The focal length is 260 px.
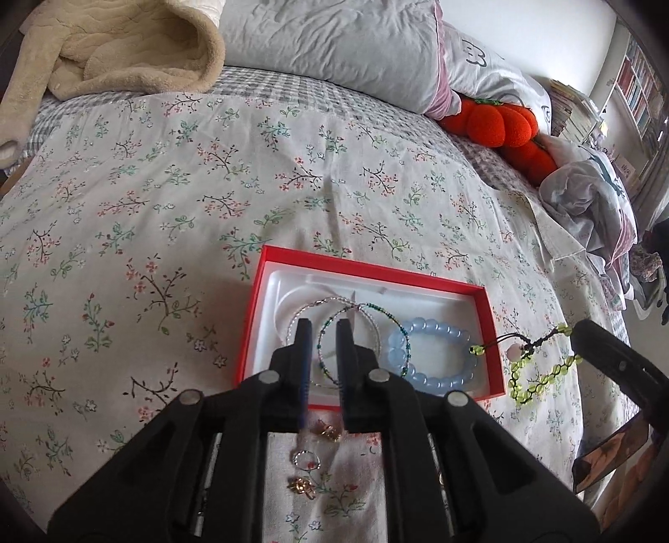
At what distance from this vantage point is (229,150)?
29.6cm

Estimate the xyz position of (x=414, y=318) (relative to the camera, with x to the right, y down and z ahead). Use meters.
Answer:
(0.063, 0.038, 0.167)

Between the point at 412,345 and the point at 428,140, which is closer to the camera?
the point at 412,345

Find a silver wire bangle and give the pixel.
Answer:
(307, 307)

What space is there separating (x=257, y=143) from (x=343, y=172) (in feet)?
0.398

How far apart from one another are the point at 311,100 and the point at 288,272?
0.340 metres

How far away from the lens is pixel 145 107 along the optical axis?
0.857ft

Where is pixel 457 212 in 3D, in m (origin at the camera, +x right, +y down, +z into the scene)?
(0.210, -0.080, 0.360)

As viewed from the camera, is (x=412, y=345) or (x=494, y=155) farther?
(x=494, y=155)

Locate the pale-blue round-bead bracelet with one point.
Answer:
(435, 355)

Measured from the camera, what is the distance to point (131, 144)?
267 millimetres

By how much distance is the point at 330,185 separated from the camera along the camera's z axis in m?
0.310

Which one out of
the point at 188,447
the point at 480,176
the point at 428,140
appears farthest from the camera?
the point at 480,176

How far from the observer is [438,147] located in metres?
0.418

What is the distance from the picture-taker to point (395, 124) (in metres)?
0.428

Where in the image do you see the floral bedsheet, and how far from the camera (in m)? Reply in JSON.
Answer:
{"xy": [167, 208], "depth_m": 0.219}

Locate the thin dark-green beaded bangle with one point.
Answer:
(363, 311)

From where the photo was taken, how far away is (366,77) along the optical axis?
478mm

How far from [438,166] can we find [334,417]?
383 millimetres

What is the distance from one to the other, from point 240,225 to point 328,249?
0.084m

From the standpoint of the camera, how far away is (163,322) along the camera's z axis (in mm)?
155
